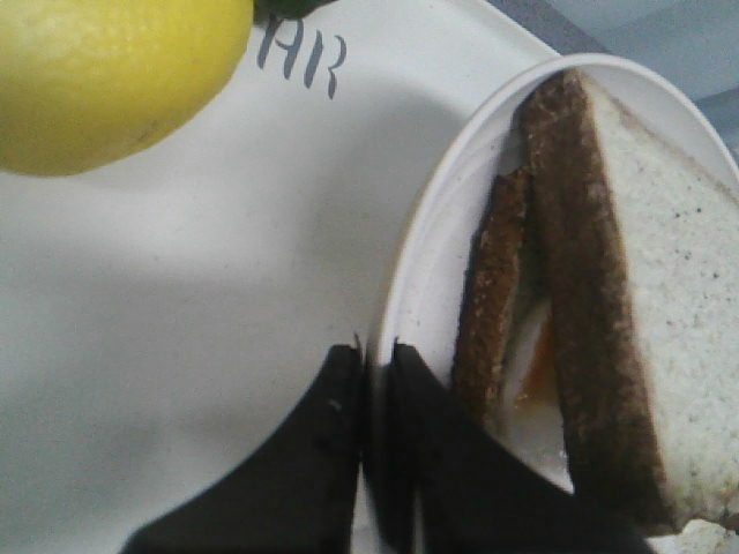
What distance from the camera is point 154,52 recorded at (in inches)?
4.99

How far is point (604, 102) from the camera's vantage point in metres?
0.156

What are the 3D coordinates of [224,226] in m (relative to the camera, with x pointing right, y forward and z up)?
(-0.050, 0.193, 0.008)

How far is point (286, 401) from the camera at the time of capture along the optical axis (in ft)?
0.647

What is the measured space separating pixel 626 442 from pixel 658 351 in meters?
0.025

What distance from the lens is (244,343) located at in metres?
0.190

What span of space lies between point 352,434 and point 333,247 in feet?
0.441

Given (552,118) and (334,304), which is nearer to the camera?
(552,118)

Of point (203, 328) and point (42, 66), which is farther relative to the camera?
point (203, 328)

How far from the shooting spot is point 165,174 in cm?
18.1

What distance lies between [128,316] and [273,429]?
0.061 m

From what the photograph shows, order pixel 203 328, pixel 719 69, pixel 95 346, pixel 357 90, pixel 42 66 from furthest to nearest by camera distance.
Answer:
pixel 719 69 → pixel 357 90 → pixel 203 328 → pixel 95 346 → pixel 42 66

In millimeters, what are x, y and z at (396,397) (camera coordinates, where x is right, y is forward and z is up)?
(5, 102, -26)

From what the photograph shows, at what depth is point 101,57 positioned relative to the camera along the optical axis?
0.395 feet

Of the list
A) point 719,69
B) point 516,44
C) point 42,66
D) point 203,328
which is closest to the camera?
point 42,66

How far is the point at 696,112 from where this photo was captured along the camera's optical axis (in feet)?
0.640

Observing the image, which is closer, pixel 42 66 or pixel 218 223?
pixel 42 66

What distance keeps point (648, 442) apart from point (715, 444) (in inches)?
1.09

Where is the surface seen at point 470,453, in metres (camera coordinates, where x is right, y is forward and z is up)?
(0.014, 0.078, -0.028)

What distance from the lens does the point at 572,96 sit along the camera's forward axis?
156 mm

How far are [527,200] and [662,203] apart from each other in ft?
0.124

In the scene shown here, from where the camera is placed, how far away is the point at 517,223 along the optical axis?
0.516 feet
